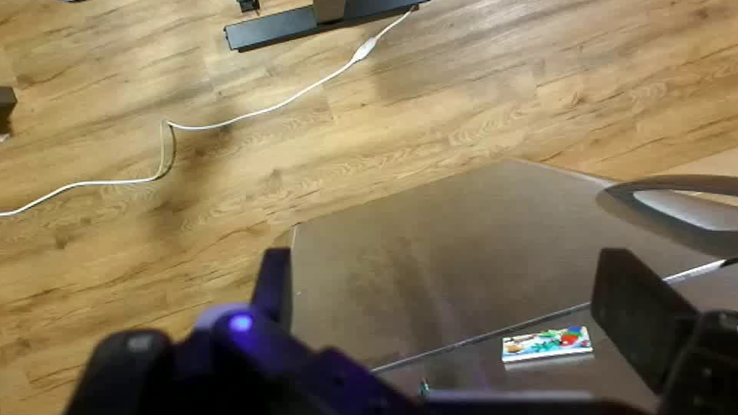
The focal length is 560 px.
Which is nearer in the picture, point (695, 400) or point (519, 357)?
point (695, 400)

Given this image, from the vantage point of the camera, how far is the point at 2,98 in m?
1.78

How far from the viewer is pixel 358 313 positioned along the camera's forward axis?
85.8 centimetres

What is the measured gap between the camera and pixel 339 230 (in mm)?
1549

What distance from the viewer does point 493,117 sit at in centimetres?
191.9

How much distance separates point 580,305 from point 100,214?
1.73 m

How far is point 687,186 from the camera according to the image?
2.877ft

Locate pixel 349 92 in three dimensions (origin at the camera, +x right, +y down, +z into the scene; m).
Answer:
(-0.068, -0.385, 1.871)

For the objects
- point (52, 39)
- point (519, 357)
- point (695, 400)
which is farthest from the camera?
point (52, 39)

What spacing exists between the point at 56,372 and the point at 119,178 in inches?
31.24

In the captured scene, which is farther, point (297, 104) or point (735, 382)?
point (297, 104)

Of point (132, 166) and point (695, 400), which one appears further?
point (132, 166)

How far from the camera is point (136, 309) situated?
199.2 centimetres

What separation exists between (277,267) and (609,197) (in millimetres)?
1020

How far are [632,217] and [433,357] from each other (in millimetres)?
466

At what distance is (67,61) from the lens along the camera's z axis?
1820 millimetres

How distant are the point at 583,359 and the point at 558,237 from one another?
0.40 metres

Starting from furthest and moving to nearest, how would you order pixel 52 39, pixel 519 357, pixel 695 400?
pixel 52 39 → pixel 519 357 → pixel 695 400

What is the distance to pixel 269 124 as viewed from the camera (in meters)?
1.88

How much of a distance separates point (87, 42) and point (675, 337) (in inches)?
80.37

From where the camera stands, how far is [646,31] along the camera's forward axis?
74.92 inches

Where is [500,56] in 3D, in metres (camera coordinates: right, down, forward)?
(0.429, -0.500, 1.883)

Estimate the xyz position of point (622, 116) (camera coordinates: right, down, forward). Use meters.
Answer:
(0.851, -0.309, 1.949)
